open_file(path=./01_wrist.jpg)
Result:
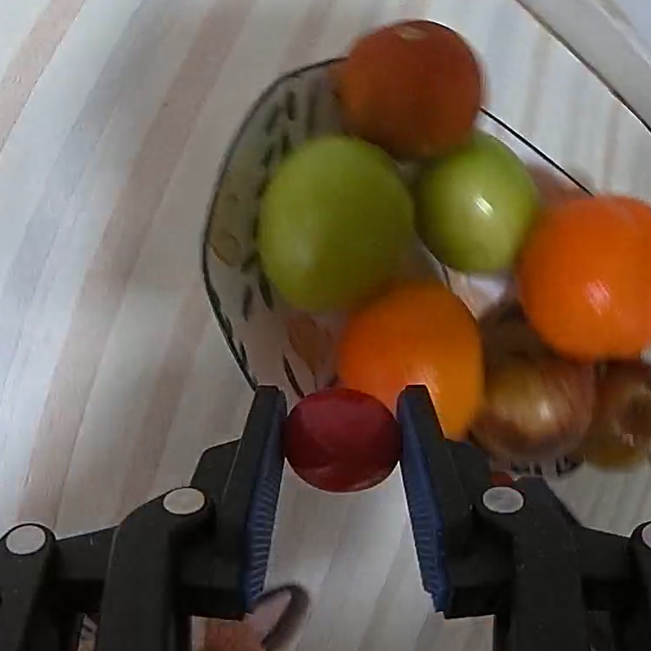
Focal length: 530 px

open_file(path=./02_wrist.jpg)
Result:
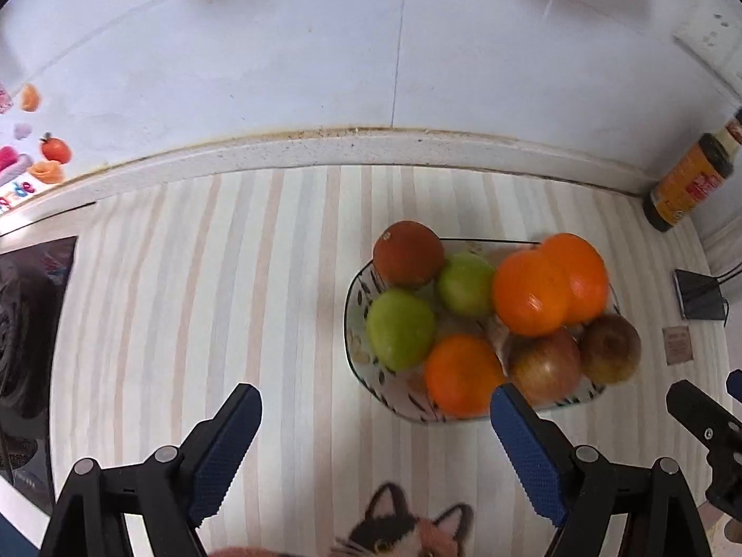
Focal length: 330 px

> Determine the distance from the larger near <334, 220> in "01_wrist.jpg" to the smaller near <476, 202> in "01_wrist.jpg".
about 6.0cm
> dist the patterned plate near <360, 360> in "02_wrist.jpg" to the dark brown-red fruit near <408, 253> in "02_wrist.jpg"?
about 9.1cm
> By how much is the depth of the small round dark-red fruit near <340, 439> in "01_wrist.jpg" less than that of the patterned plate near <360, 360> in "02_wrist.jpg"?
14.6cm
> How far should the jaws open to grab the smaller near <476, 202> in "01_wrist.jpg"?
about 5.1cm
